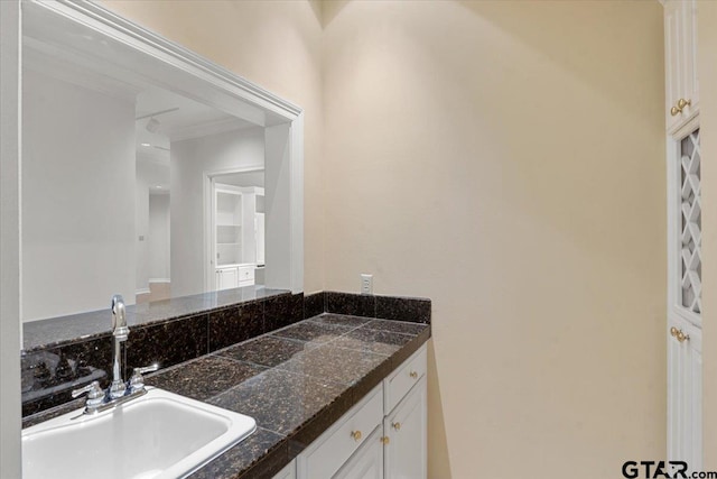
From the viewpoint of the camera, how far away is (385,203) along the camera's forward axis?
2.04 metres

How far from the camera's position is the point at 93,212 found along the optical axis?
116 inches

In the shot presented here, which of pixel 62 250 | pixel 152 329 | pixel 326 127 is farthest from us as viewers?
pixel 62 250

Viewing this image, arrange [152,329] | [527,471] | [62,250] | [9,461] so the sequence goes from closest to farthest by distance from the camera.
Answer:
[9,461] → [152,329] → [527,471] → [62,250]

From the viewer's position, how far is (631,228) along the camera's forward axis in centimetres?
154

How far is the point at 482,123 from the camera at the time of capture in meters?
1.80

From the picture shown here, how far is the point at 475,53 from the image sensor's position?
1811mm

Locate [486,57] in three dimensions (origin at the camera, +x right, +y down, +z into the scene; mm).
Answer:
(667, -943, 1788)

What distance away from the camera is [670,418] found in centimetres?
144

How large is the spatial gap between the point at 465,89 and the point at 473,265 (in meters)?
0.94

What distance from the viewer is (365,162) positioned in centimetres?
208

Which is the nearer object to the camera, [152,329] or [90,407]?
[90,407]

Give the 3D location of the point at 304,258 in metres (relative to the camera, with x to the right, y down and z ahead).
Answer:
(-0.32, 0.11, 2.03)

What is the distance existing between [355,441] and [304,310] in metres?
0.94

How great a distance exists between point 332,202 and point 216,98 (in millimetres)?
897

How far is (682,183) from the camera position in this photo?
1.40 m

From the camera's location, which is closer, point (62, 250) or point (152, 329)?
point (152, 329)

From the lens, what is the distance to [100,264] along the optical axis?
2969 millimetres

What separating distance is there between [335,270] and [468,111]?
120 cm

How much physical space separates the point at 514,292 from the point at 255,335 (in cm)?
131

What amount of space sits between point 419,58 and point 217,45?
107 centimetres

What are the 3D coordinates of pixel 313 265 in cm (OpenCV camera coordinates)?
(-28, 16, 212)

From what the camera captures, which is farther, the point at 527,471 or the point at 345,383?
the point at 527,471
